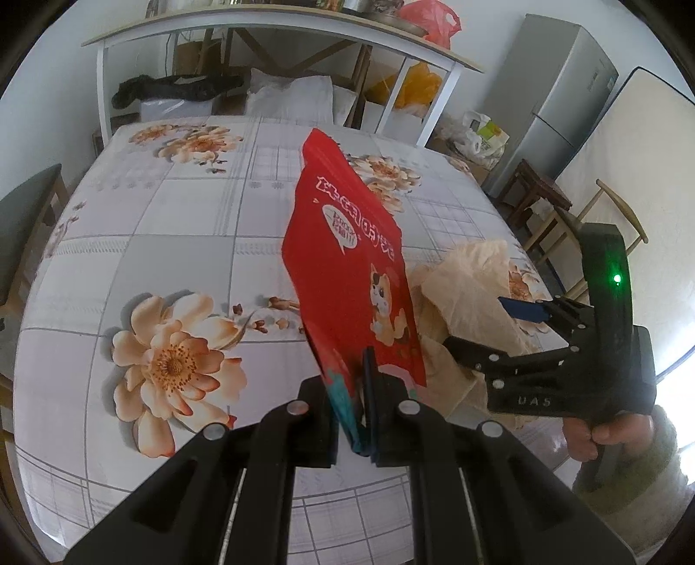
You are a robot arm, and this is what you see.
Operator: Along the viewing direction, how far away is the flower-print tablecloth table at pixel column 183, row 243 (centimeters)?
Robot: 18.9 cm
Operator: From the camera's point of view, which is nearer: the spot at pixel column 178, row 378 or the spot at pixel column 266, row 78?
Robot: The spot at pixel column 178, row 378
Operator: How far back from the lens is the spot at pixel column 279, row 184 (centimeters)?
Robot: 27.0 cm
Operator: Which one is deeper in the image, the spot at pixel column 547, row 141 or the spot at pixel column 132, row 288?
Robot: The spot at pixel column 547, row 141
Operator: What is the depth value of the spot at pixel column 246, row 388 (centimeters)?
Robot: 14.2 cm
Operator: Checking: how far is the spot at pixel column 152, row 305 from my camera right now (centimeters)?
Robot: 15.1 cm
